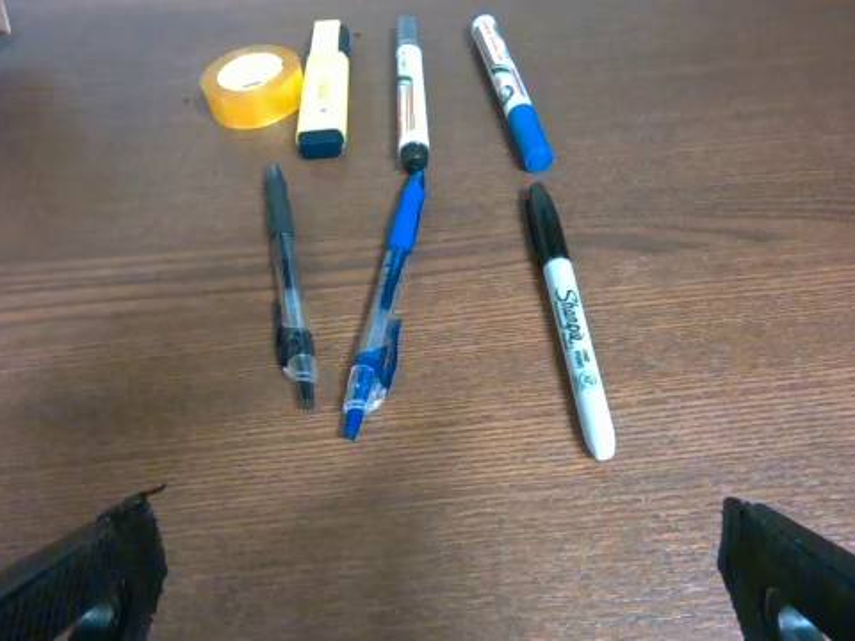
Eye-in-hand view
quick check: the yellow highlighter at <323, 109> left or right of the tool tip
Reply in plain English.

Horizontally, the yellow highlighter at <323, 109> is offset from the gripper to the left.

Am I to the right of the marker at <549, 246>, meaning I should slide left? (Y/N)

N

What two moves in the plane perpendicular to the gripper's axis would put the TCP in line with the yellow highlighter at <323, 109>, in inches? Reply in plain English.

Aligning the claw with the yellow highlighter at <323, 109> in the gripper's own frame takes 2.7 inches left and 1.8 inches up.

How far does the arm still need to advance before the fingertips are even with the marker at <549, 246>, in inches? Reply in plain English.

The remaining forward travel before the fingers are even with the marker at <549, 246> is 6.7 inches.

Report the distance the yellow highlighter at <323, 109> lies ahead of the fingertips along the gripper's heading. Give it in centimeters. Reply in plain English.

Only counting the approach direction, the yellow highlighter at <323, 109> is forward of the fingertip plane by 25.5 centimeters.

